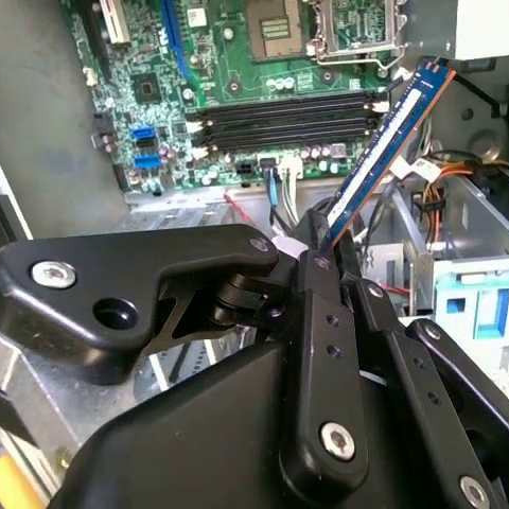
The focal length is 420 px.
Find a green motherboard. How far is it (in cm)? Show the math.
Pixel: (213, 92)
Edge pixels: (93, 97), (382, 97)
Apparent size = 382 − 93 = 289 px
Actual size ≈ 23.5 cm
Depth = focal length × actual size ÷ apparent size = 420 × 23.5 ÷ 289 = 34.2 cm
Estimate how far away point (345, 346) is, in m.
0.087
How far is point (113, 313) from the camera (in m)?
0.071
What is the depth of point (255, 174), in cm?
36.9
